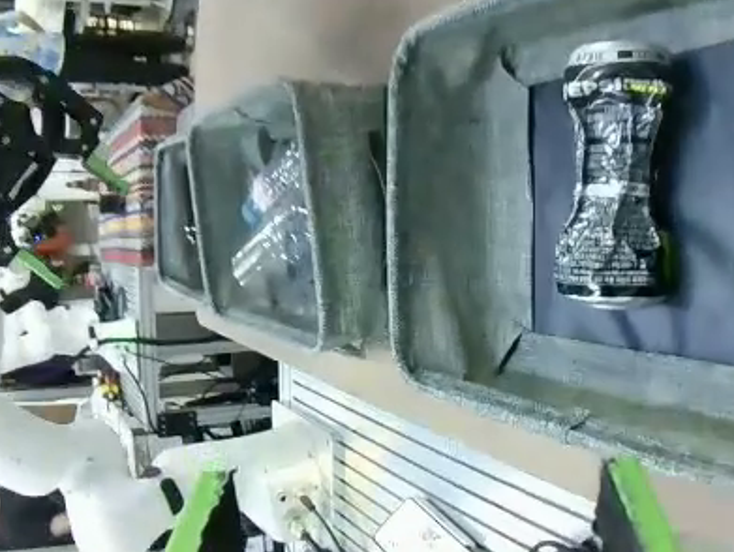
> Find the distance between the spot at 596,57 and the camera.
Estimated at 32.0 centimeters.
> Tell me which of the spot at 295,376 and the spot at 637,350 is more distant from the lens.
Looks like the spot at 295,376.
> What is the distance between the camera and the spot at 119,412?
Roughly 254.2 centimeters from the viewpoint.
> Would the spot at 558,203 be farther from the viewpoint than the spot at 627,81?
yes
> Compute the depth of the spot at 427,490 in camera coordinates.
The camera is 78.5 centimeters from the spot at 427,490.
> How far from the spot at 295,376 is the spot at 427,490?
The distance is about 38.7 centimeters.
